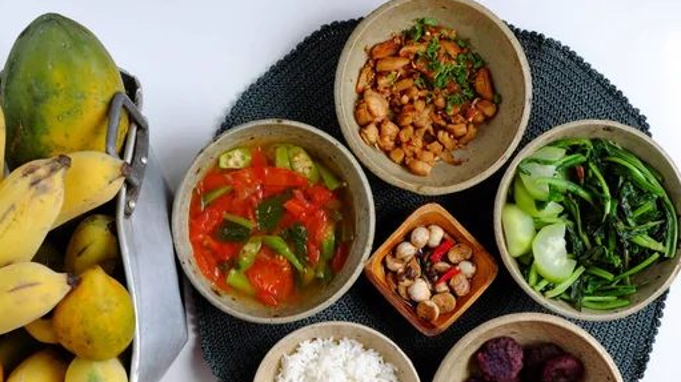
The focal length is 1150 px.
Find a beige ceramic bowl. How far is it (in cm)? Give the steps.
Pixel: (332, 164)
Endpoints: (217, 305), (332, 137)
Span in the image = sqrt((332 - 217)^2 + (305 - 137)^2) = 204 px
Physical span: about 16.5 cm
Depth = focal length * physical span / span in the image = 1150 * 16.5 / 204 = 93.0 cm
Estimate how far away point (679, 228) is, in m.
0.940
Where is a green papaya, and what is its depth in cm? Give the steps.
Pixel: (57, 91)
Endpoints: (49, 157), (67, 17)
Span in the image = sqrt((67 - 49)^2 + (157 - 17)^2) = 141 px
Physical span: about 9.5 cm
Depth = focal length * physical span / span in the image = 1150 * 9.5 / 141 = 77.5 cm
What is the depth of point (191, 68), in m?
0.992
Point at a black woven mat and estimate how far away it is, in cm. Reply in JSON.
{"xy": [395, 204], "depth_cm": 97.9}
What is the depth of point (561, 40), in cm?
100.1
